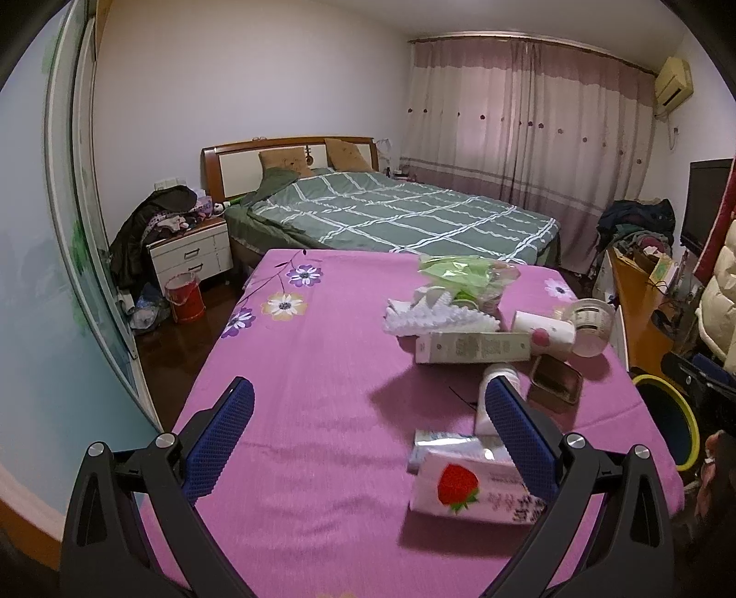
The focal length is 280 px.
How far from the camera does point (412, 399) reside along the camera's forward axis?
282 mm

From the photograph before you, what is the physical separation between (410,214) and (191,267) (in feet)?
4.718

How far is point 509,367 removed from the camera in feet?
0.859

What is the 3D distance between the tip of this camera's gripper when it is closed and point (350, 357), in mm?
207

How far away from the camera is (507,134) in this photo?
2.361 m

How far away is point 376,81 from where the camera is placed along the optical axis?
249.3 centimetres

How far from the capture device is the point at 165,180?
5.037 ft

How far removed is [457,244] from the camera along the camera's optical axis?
1.152 meters

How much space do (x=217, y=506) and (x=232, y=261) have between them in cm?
192.4

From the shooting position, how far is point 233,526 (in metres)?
0.153

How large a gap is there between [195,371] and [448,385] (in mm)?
1338

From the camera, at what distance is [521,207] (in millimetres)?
2562

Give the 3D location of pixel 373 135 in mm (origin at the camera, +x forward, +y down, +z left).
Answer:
(2825, -1908, -95)

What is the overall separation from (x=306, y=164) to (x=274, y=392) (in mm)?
2320

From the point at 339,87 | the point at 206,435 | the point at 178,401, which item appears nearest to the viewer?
the point at 206,435

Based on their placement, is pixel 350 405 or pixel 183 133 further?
pixel 183 133

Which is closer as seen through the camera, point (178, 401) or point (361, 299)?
point (361, 299)

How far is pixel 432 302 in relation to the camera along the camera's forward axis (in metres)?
0.354

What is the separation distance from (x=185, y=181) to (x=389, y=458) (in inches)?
89.08

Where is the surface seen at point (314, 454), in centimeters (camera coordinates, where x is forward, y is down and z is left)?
(22.3, 13.4, 4.5)

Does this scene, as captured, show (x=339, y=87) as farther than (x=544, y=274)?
Yes

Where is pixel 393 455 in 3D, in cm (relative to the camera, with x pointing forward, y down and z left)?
(22.7, 13.6, -2.6)

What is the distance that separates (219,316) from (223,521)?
1641mm

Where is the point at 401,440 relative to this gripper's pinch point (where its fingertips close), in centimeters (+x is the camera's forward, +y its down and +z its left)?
(10.9, 9.3, -3.4)

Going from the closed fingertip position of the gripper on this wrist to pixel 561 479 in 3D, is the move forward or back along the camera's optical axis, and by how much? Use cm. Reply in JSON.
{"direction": "back", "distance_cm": 7.9}

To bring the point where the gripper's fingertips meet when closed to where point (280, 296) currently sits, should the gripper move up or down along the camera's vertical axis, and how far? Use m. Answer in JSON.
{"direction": "up", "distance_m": 0.046}

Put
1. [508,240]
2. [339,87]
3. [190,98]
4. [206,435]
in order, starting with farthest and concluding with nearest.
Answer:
[339,87], [190,98], [508,240], [206,435]
